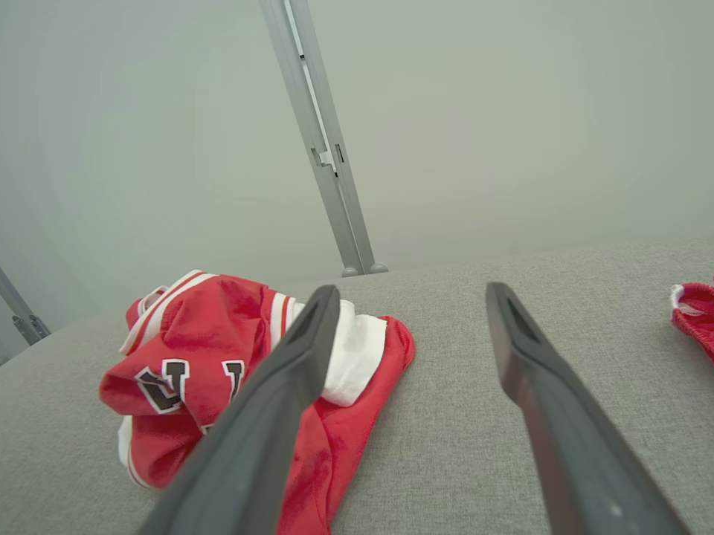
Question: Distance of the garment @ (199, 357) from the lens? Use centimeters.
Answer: 22.8 centimeters

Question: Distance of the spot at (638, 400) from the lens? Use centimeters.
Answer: 21.5 centimeters

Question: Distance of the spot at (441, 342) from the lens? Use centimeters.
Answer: 31.6 centimeters

